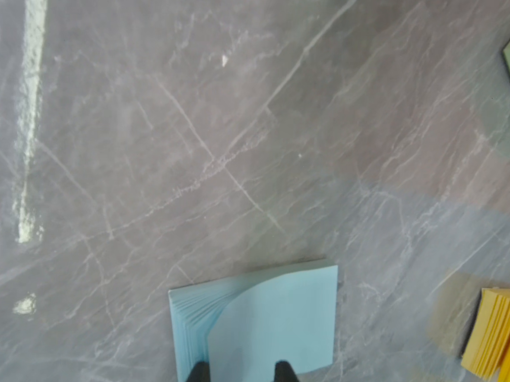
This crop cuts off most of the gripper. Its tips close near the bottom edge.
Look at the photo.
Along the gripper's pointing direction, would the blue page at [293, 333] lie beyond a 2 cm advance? Yes.
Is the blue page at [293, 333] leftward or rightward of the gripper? Right.
